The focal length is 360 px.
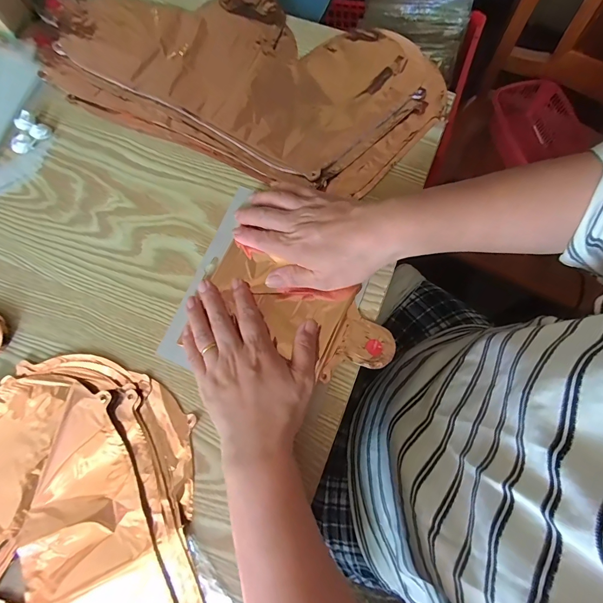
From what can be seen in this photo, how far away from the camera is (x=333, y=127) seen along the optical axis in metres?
0.390

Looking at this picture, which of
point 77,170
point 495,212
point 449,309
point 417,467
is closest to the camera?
point 495,212

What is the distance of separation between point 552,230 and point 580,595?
0.248 meters

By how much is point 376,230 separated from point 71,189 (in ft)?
1.107

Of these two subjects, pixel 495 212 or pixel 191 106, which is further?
pixel 191 106

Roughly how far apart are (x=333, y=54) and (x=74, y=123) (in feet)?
1.020

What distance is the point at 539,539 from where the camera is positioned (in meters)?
0.194

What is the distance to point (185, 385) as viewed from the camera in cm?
34.1

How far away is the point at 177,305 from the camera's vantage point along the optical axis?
1.180 ft

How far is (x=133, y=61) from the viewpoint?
0.420 meters

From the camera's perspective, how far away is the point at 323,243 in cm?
30.1

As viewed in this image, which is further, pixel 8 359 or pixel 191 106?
pixel 191 106

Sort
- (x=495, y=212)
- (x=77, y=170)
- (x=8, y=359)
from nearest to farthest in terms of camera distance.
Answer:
1. (x=495, y=212)
2. (x=8, y=359)
3. (x=77, y=170)

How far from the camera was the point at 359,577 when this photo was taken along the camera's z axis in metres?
0.471

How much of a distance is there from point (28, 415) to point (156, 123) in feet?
1.069

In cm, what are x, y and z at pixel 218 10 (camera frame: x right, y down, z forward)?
(-10.0, -35.4, 42.9)

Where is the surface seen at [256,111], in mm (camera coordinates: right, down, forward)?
(-50, -213, 397)

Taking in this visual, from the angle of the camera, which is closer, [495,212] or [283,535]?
[283,535]

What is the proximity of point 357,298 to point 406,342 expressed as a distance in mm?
225

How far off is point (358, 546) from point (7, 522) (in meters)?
0.370

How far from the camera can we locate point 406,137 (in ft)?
1.268

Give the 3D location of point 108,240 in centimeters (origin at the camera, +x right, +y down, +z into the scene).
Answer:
(-20.1, -6.4, 38.0)

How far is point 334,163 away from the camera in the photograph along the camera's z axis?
1.248 feet
